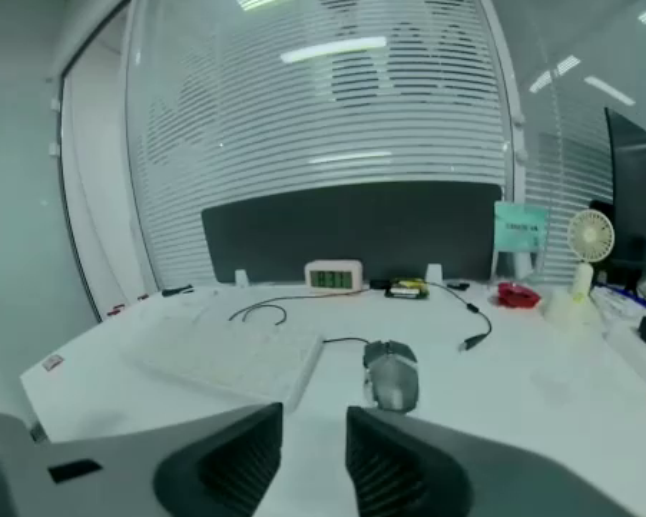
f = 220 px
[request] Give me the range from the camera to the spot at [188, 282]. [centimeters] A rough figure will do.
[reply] 75 cm
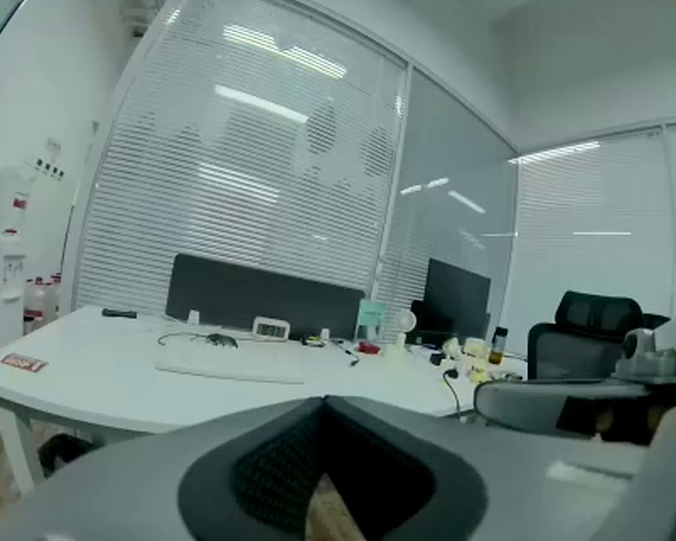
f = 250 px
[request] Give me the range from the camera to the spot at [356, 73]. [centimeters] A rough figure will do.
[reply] 117 cm
